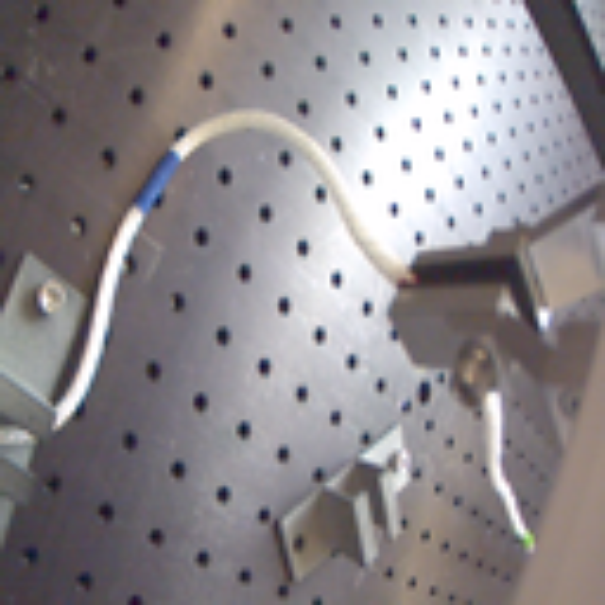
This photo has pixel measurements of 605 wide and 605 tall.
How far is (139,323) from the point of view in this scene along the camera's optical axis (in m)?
0.201

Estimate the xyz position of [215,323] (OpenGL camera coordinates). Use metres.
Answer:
(-0.042, -0.006, -0.222)

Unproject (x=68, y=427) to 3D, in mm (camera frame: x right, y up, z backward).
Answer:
(-96, -37, -182)

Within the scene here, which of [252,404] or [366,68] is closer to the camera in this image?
[252,404]

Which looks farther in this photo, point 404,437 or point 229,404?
point 404,437

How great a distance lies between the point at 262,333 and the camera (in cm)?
23.7

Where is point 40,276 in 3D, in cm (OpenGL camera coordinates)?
(-10.3, 0.9, -17.4)

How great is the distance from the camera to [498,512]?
0.362 m

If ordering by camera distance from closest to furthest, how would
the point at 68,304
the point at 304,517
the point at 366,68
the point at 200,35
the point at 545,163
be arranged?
the point at 68,304, the point at 200,35, the point at 304,517, the point at 366,68, the point at 545,163

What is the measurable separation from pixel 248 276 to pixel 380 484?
0.340 ft

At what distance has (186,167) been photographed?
0.214 m

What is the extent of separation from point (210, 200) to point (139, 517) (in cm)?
11.1

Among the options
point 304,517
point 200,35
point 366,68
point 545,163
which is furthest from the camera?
point 545,163

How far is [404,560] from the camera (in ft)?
0.975

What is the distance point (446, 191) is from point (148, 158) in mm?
201

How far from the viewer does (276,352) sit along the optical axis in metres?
0.242

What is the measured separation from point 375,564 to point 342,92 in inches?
8.21

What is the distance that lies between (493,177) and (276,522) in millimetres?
251

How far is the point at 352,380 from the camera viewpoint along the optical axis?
27.1 centimetres

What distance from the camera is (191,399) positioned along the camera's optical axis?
0.706 feet

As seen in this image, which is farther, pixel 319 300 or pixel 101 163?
pixel 319 300

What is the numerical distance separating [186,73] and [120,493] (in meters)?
0.143

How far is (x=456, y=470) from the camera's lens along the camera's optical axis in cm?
32.8
